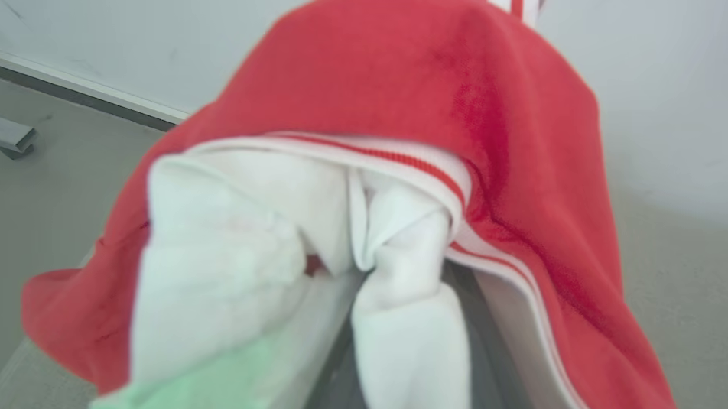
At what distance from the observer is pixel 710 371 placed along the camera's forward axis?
263 mm

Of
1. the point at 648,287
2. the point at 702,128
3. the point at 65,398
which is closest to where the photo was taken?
the point at 65,398

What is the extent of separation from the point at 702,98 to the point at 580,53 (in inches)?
6.68

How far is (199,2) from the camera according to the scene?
46.0cm

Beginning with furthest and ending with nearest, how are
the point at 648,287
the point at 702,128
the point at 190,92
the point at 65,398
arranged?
the point at 190,92 → the point at 702,128 → the point at 648,287 → the point at 65,398

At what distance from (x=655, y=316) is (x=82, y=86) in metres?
0.799

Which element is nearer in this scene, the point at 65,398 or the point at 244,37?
the point at 65,398

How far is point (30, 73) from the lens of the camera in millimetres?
595

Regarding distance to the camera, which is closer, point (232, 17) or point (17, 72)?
point (232, 17)

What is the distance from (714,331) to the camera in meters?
0.288

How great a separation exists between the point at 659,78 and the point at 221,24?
52.7 centimetres

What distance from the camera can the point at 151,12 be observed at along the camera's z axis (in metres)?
0.482

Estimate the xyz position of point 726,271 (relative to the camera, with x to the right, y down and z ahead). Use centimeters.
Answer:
(39.6, 7.2, 34.2)

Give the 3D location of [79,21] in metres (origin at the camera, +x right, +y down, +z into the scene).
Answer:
(-0.361, -0.233, 0.512)

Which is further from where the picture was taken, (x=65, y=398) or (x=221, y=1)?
(x=221, y=1)

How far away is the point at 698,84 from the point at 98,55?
773mm

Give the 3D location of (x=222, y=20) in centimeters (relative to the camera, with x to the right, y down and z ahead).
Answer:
(-16.6, -22.0, 47.1)

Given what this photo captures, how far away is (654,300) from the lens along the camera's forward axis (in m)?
0.301

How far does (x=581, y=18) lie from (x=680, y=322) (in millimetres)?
324

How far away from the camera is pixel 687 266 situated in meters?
0.339

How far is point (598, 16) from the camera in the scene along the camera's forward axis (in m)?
0.368

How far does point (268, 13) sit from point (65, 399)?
41.3 cm

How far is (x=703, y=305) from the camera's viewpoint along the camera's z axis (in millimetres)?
307
